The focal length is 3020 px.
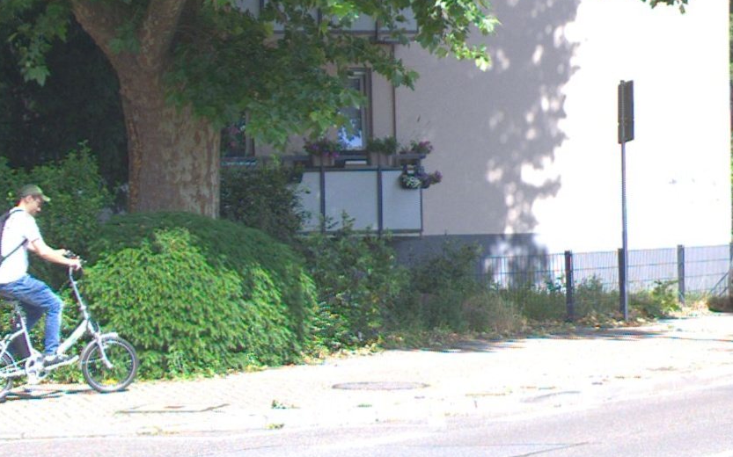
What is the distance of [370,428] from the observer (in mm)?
22577

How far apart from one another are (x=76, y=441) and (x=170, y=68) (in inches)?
342

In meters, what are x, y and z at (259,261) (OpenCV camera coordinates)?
(-0.98, 0.30, 27.66)

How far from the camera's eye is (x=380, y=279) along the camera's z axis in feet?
98.9

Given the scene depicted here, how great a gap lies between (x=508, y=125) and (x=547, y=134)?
0.60m

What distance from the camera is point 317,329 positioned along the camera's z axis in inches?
1123

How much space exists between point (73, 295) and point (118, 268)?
60.4 inches

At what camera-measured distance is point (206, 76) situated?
97.1 ft

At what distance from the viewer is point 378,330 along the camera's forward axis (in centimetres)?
3061

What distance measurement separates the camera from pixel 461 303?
111 ft

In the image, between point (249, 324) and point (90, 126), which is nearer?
point (249, 324)

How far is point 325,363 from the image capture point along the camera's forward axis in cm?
2846

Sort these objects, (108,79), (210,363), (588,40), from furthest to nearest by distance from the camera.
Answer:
(588,40) → (108,79) → (210,363)

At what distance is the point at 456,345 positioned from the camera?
1245 inches

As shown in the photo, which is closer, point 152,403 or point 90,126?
point 152,403

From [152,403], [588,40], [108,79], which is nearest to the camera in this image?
[152,403]

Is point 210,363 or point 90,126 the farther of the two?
point 90,126

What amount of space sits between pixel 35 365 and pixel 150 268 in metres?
1.93

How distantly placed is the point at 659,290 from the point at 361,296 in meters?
11.7

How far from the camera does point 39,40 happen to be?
3385 cm

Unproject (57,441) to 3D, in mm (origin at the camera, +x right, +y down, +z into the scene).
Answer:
(-2235, 1536, 21962)

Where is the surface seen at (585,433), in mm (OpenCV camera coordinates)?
(1531, 1425, 21041)

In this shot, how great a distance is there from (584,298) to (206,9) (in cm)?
927
